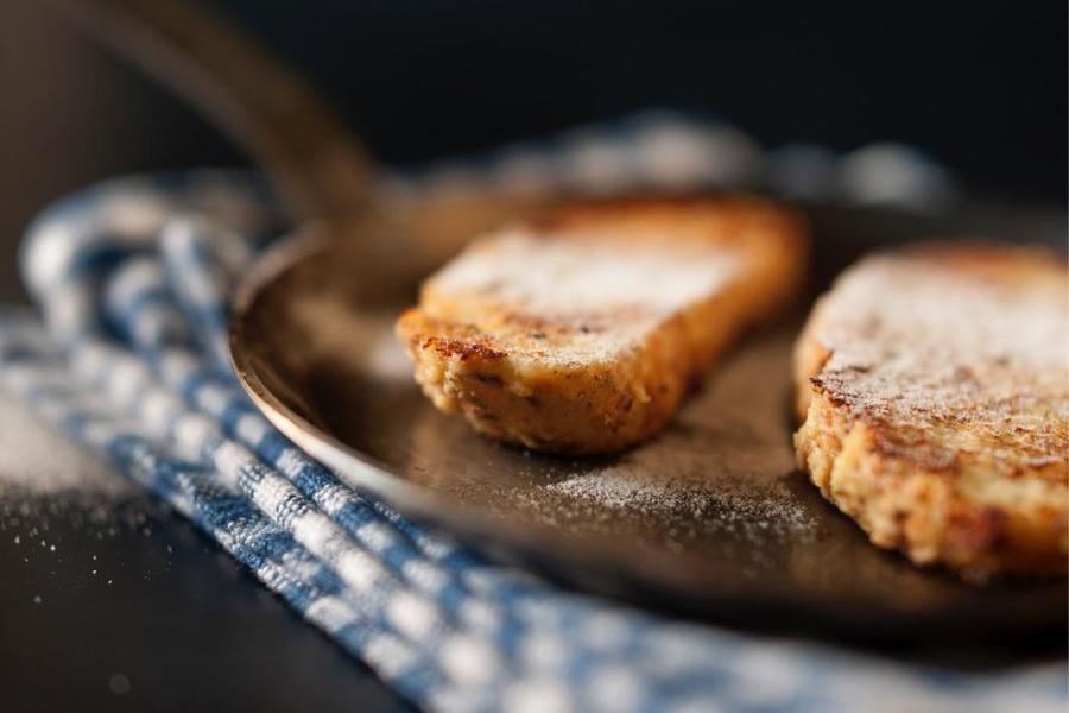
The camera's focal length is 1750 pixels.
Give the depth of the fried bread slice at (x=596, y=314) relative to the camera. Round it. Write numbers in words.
Thirty-six centimetres.

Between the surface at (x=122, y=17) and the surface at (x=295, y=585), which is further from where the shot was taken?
The surface at (x=122, y=17).

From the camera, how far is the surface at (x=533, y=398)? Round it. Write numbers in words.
Thirty-three centimetres.

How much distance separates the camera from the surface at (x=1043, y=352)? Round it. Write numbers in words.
Thirty-six centimetres.

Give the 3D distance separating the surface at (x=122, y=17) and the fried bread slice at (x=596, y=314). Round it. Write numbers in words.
Fourteen centimetres.

